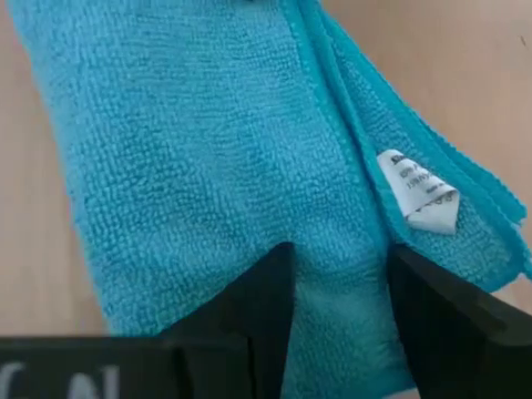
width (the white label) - 0.016 m.
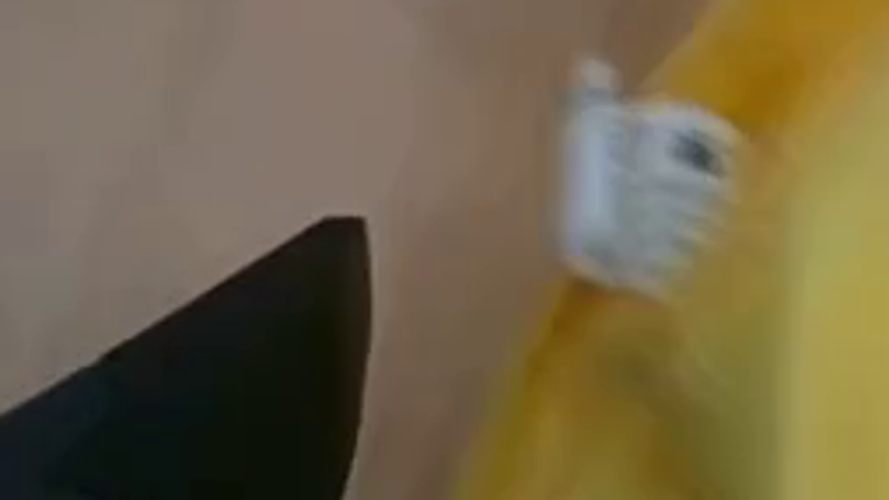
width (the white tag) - 0.019 m.
